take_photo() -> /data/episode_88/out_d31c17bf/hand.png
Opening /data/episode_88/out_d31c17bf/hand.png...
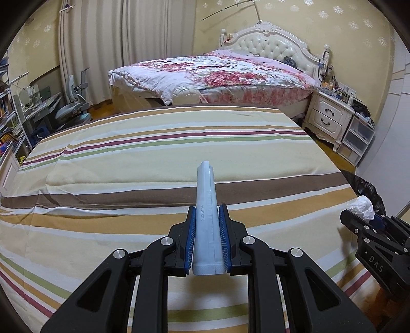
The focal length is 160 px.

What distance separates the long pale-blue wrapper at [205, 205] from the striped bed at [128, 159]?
About 6.4 inches
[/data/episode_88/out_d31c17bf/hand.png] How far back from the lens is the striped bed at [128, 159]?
About 8.6 inches
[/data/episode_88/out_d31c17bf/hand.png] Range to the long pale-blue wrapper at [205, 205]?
About 4.7 inches
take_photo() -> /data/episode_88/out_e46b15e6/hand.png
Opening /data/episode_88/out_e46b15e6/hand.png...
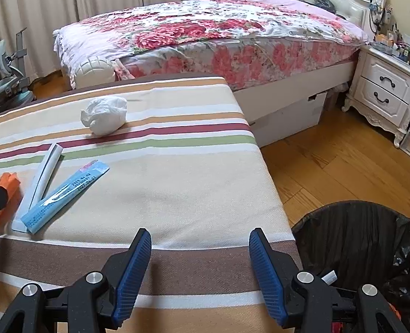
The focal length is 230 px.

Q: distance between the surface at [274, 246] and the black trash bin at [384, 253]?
About 8.8 inches
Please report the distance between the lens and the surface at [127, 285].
About 2.8 inches
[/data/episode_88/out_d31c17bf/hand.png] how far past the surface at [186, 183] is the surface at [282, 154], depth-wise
About 1.9 inches
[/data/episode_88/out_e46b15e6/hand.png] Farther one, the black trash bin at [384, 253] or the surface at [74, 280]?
The black trash bin at [384, 253]
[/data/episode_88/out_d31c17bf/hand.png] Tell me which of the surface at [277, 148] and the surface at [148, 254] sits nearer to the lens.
The surface at [148, 254]
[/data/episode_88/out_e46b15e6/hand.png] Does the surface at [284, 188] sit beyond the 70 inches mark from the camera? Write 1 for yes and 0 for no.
0
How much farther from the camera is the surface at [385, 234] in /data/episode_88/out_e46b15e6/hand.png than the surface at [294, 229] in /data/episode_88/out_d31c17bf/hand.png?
2.9 inches
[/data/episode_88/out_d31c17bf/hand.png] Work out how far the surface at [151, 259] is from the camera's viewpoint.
About 2.4 inches
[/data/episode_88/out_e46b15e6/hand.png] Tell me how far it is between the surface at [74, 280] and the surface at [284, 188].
About 38.2 inches
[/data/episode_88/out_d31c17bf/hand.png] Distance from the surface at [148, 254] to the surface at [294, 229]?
About 5.9 inches
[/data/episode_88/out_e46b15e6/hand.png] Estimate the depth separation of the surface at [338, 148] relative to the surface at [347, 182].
About 7.0 inches
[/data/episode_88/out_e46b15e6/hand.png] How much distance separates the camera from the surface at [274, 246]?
About 5.1 inches
